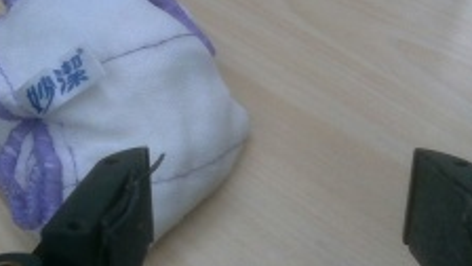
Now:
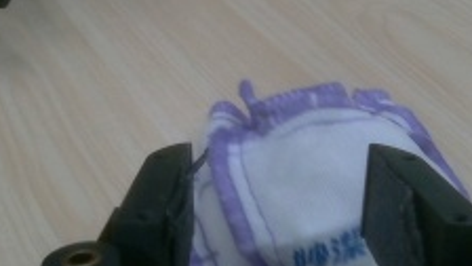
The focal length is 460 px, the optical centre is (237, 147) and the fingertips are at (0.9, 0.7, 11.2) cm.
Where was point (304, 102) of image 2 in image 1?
out of view
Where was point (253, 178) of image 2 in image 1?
out of view
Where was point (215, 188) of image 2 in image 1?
out of view
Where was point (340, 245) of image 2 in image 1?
[63, 75]
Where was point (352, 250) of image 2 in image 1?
[75, 77]
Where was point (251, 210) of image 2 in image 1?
out of view
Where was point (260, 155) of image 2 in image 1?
[2, 29]
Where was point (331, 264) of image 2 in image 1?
[59, 94]
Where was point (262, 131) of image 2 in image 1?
[6, 13]
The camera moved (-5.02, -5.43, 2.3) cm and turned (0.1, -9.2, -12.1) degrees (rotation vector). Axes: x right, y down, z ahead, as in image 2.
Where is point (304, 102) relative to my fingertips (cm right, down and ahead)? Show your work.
Match in image 1: out of view, so can't triangulate
Depth: about 14.5 cm
Right of the camera = (x - centre x) * depth / focal length = (304 - 237) * 14.5 / 460 = 2.1 cm
Down from the camera = (y - centre y) * depth / focal length = (102 - 147) * 14.5 / 460 = -1.4 cm
Offset = (right, down, depth) - fingertips = (2.1, -1.4, 14.5) - (0.9, 0.7, 11.2) = (1.2, -2.1, 3.3) cm
Between the fingers? no
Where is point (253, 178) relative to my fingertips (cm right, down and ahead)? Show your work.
Match in image 1: out of view, so can't triangulate
Depth: about 13.4 cm
Right of the camera = (x - centre x) * depth / focal length = (253 - 237) * 13.4 / 460 = 0.5 cm
Down from the camera = (y - centre y) * depth / focal length = (178 - 147) * 13.4 / 460 = 0.9 cm
Offset = (right, down, depth) - fingertips = (0.5, 0.9, 13.4) - (0.9, 0.7, 11.2) = (-0.4, 0.2, 2.2) cm
Between the fingers? no
